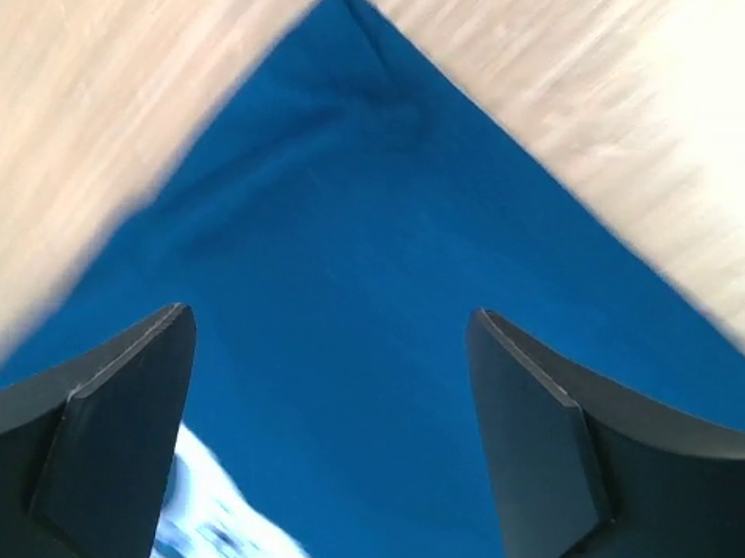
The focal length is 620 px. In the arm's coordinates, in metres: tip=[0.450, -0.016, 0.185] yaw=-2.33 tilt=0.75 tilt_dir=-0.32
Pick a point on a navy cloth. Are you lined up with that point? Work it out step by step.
Navy cloth: at (352, 209)
Going straight down, the gripper lands at: (456, 226)
Error right in the image ≈ -0.054 m
Error up in the image ≈ 0.004 m
Image right, in the arm's axes = (cos(yaw), sin(yaw)) = (cos(-2.33), sin(-2.33)) = (-0.688, -0.725)
Image up, in the arm's axes = (-sin(yaw), cos(yaw)) = (0.725, -0.688)
Move = error right × image right + error up × image up = -0.054 × (-0.688, -0.725) + 0.004 × (0.725, -0.688) = (0.040, 0.036) m
Goal = tip + move = (0.450, -0.016) + (0.040, 0.036) = (0.490, 0.020) m
Length of the move = √(0.040² + 0.036²) = 0.054 m
Lined up (within 0.02 m)? 0.054 ≥ 0.02, so no
